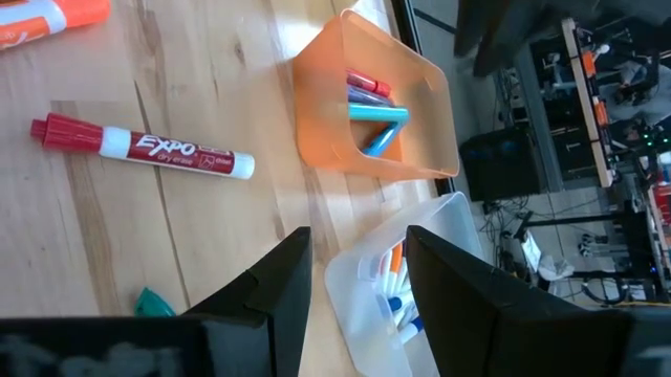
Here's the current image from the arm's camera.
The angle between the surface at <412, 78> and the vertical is 2°.
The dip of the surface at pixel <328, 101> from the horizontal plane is 83°.
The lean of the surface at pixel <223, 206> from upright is 90°.
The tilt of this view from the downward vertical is 47°.
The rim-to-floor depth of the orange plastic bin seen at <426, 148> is 6 centimetres.
